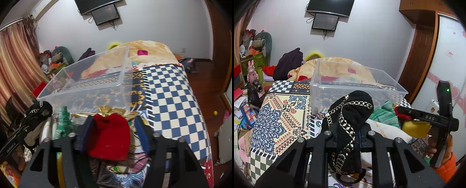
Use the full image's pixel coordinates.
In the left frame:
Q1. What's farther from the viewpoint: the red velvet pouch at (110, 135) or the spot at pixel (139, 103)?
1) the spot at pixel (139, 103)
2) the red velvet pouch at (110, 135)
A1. 1

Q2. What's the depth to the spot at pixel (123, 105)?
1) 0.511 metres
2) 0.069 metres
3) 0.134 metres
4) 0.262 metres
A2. 3

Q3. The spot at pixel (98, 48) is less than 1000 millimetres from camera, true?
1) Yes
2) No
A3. 2

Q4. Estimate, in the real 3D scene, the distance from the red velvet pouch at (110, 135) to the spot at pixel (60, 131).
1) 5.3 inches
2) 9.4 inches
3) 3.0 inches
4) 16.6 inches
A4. 3

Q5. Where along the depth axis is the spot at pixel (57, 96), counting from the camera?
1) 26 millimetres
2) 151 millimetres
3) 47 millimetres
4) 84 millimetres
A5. 2

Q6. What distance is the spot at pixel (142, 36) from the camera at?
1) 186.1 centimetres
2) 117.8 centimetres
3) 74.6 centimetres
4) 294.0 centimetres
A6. 2

